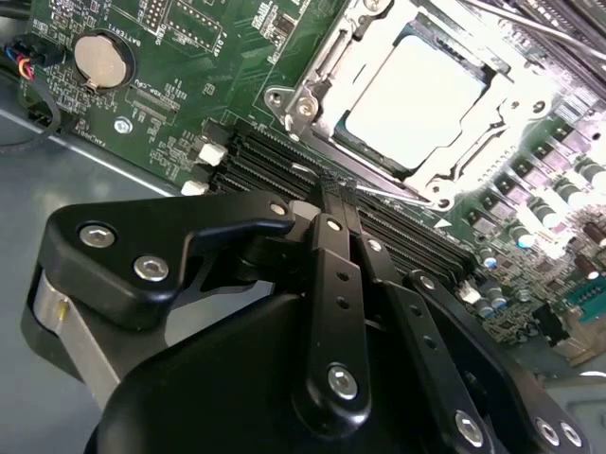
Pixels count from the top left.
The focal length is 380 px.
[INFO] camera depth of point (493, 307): 0.211 meters
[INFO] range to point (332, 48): 0.140 meters
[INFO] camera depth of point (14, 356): 0.225 meters
